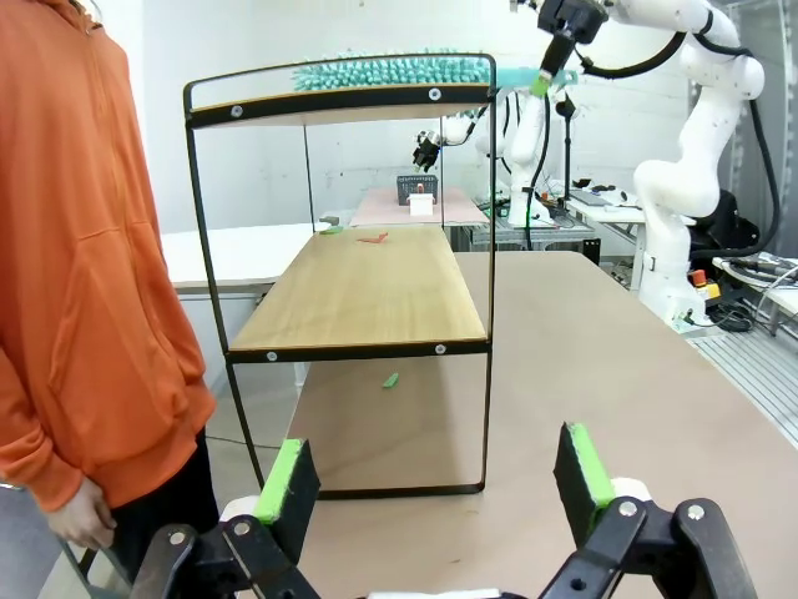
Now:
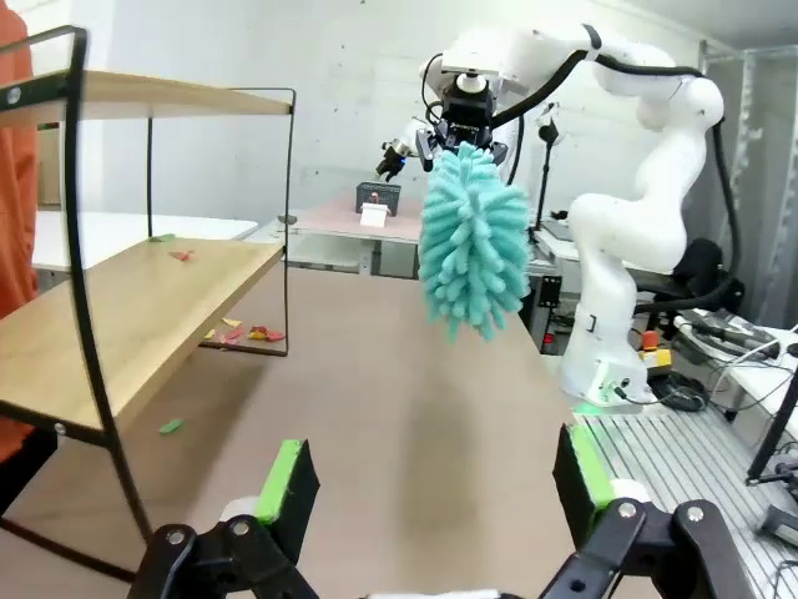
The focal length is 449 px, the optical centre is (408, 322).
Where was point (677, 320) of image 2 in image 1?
[715, 260]
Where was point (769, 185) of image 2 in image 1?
[768, 130]
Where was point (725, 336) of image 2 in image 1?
[758, 267]
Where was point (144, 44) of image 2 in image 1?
[171, 69]
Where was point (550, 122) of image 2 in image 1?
[565, 98]
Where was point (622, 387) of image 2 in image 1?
[689, 316]
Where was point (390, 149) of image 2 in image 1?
[426, 140]
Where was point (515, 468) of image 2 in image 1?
[654, 367]
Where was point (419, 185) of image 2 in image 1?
[447, 172]
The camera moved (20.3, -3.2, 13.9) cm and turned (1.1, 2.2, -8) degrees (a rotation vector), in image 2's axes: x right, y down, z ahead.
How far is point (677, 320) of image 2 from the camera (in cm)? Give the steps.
In image 1: (715, 260)
Lens distortion: too large to triangulate
Depth by eye ≈ 107.7 cm
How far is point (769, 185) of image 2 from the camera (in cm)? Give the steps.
In image 1: (768, 130)
Lens distortion: too large to triangulate
Depth by eye ≈ 209.2 cm
